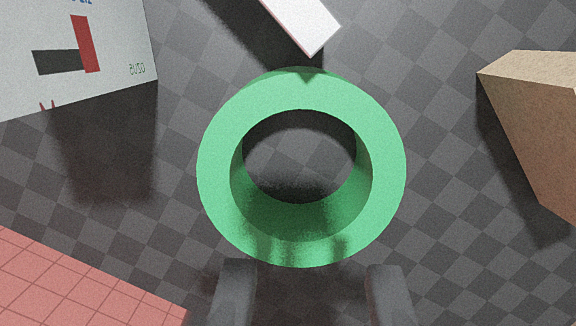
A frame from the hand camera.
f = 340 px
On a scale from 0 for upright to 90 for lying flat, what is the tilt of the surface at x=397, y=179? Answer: Approx. 90 deg.
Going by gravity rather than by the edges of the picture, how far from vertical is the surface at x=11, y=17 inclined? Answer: Approx. 0 deg.
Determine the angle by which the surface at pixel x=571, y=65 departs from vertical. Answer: Approx. 0 deg.
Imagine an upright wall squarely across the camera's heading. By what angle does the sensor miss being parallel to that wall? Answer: Approx. 70 deg.
